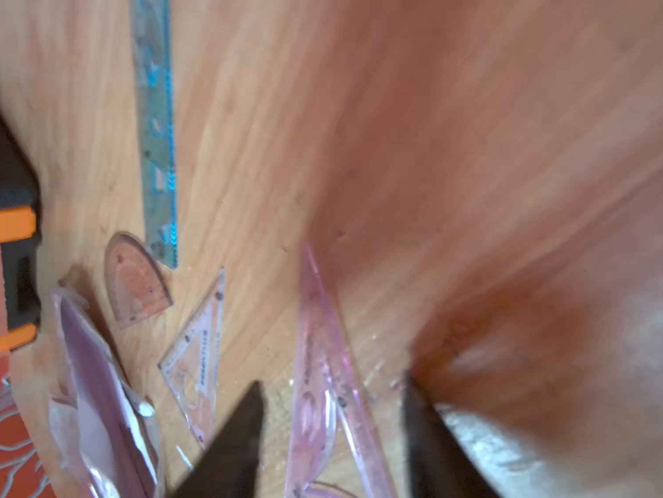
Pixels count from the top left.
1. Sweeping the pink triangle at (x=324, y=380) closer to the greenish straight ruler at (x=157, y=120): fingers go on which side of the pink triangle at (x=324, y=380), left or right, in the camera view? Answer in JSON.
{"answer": "right"}
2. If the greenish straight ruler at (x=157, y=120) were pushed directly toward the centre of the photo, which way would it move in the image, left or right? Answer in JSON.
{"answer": "right"}
